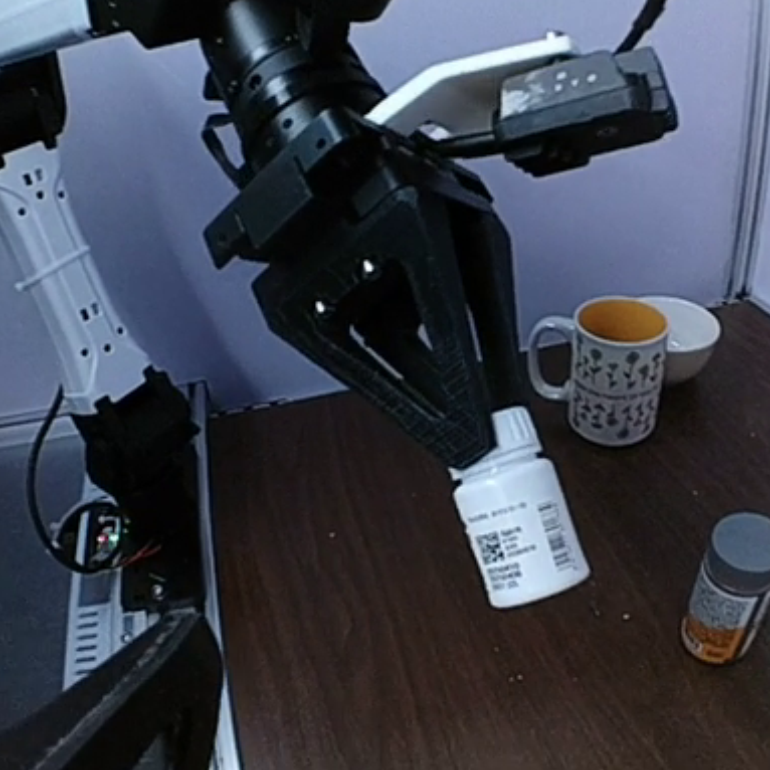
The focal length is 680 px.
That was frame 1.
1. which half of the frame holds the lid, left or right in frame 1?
right
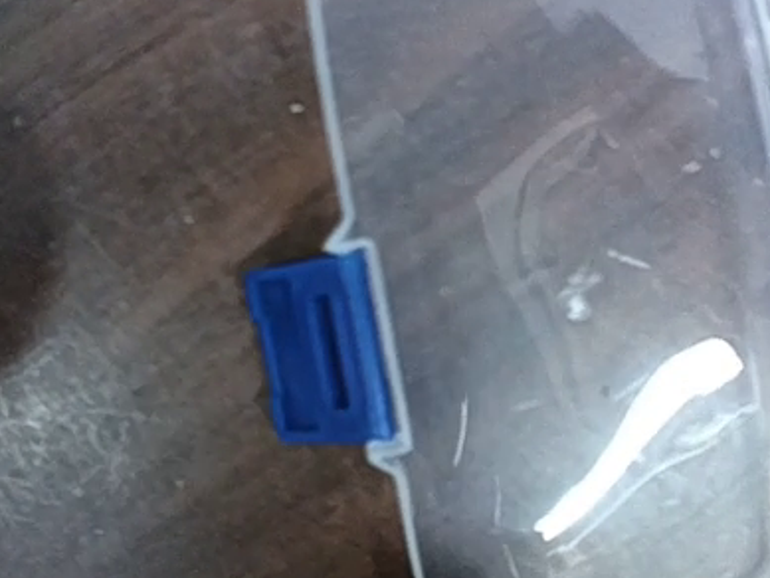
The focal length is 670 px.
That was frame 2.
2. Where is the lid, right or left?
right
